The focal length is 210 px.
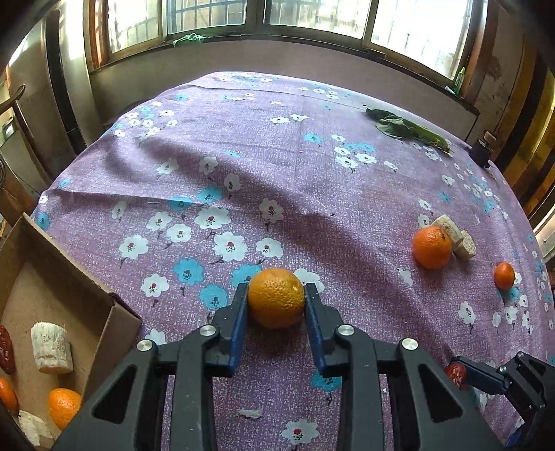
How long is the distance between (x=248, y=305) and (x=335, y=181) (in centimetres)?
14.8

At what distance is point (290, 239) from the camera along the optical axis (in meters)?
0.155

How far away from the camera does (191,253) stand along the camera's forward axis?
143 millimetres

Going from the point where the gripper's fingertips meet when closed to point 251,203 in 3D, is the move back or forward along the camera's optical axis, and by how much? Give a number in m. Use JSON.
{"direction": "forward", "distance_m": 0.036}

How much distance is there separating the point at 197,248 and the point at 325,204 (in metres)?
0.111

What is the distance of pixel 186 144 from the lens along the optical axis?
199 millimetres

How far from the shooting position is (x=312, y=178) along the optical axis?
197mm

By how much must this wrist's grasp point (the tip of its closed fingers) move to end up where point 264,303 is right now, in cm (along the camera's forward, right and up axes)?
(-2.8, -0.6, 0.0)

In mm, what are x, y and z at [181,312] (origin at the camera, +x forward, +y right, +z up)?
(117, -59, -49)

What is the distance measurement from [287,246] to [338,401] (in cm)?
11.1

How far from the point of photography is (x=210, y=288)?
0.426ft

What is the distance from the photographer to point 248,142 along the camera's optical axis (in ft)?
0.760

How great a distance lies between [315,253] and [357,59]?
3.694 ft

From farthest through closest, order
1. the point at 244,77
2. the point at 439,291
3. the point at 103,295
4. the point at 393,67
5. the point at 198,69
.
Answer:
1. the point at 198,69
2. the point at 393,67
3. the point at 244,77
4. the point at 439,291
5. the point at 103,295

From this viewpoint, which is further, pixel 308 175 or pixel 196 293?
pixel 308 175

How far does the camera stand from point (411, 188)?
0.211m

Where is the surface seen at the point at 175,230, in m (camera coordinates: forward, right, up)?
(0.153, -0.079, 0.003)

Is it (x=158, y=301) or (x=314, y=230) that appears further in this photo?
(x=314, y=230)

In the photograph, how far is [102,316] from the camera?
0.329 feet

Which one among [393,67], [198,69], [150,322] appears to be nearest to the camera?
[150,322]

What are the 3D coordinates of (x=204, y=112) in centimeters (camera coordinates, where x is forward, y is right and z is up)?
(27.8, -11.3, 18.9)

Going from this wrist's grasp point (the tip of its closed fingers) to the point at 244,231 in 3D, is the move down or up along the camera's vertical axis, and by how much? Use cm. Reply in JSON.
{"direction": "up", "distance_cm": 3.7}

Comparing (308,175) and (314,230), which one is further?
(308,175)

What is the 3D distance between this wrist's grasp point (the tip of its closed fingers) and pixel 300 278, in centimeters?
1.8

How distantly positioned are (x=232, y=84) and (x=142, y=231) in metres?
0.399

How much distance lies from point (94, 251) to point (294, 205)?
172 mm

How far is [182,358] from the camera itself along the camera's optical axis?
6.1cm
